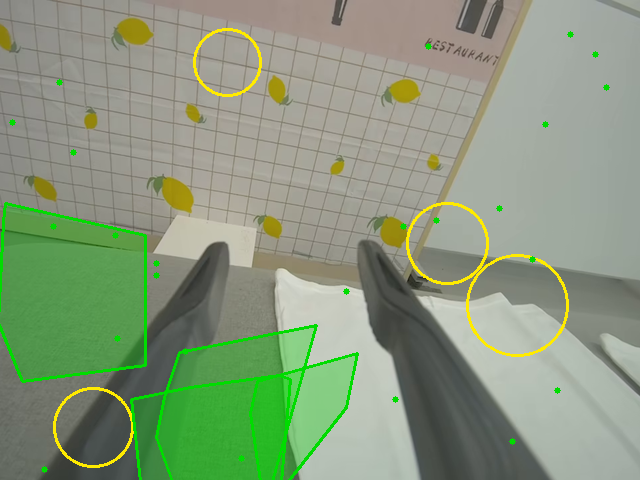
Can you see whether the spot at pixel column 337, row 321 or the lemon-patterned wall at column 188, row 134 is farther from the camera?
lemon-patterned wall at column 188, row 134
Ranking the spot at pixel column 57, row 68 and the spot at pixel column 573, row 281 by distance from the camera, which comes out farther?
spot at pixel column 573, row 281
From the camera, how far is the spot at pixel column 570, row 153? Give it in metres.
1.083
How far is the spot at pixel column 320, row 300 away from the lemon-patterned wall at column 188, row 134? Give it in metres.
0.590
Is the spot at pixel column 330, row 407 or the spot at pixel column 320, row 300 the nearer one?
spot at pixel column 330, row 407
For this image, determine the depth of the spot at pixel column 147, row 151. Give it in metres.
0.752
